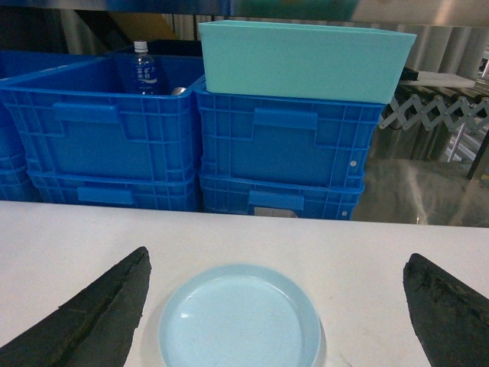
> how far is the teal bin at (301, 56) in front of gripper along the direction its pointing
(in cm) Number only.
42.0
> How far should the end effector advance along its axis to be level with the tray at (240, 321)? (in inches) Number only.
6.5
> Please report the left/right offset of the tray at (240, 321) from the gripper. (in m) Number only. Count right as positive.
-0.022
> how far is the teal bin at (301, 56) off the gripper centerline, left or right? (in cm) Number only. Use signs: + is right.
6.3
